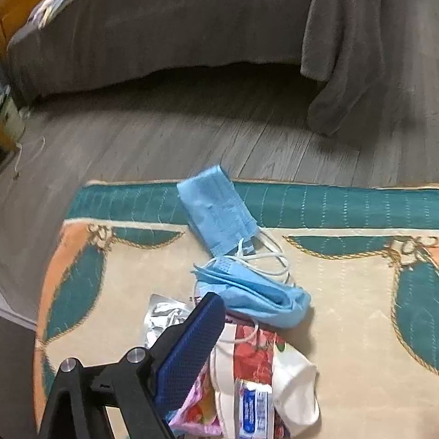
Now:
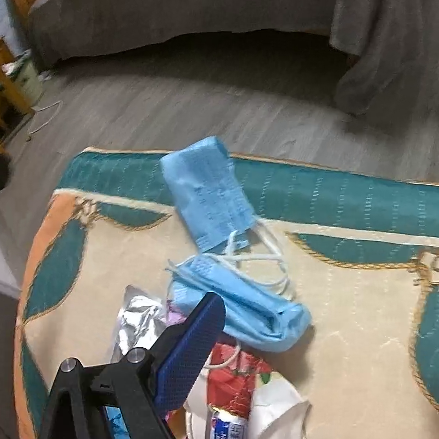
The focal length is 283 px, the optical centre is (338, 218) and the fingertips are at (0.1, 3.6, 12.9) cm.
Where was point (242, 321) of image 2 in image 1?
[261, 301]
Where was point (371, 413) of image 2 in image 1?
[368, 372]
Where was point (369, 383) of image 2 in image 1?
[363, 348]
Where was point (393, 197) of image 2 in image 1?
[365, 200]
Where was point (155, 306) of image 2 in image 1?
[178, 308]
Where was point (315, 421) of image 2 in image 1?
[323, 384]
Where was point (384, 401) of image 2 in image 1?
[377, 362]
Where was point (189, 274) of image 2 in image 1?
[212, 273]
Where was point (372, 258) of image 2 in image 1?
[353, 250]
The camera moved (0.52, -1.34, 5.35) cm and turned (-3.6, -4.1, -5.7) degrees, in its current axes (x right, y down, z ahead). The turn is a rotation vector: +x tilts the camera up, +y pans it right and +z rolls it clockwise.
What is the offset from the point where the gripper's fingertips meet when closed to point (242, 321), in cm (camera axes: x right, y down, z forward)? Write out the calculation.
In image 1: (261, 301)
Lens distortion: too large to triangulate
Depth by eye ≈ 13.2 cm
Right of the camera ≈ -4.9 cm
Down from the camera ≈ 5.3 cm
Offset = (right, down, depth) − fingertips = (-4.9, 5.3, 13.2) − (0.1, 3.6, 12.9) = (-5.0, 1.7, 0.3) cm
Would closing now pinch that exact spot? no
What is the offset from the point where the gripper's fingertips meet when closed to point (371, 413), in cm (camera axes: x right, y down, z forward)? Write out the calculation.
In image 1: (368, 372)
Lens distortion: too large to triangulate
Depth by eye ≈ 14.9 cm
Right of the camera ≈ 2.1 cm
Down from the camera ≈ 12.5 cm
Offset = (right, down, depth) − fingertips = (2.1, 12.5, 14.9) − (0.1, 3.6, 12.9) = (2.0, 8.9, 2.0) cm
Would closing now pinch that exact spot? no
